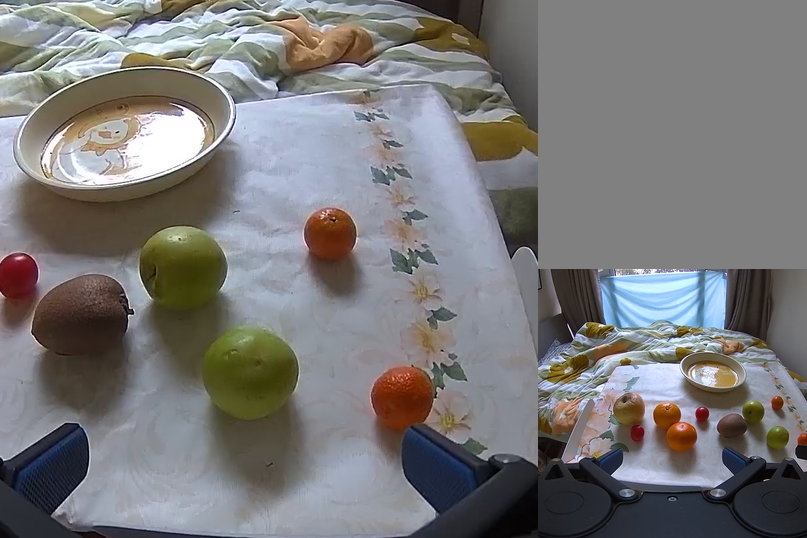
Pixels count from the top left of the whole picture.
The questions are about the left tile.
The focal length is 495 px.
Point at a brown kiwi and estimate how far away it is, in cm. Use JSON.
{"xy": [81, 314], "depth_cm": 27.6}
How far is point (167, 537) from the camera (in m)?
0.237
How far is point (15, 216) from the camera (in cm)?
37.9
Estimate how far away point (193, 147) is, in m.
0.414
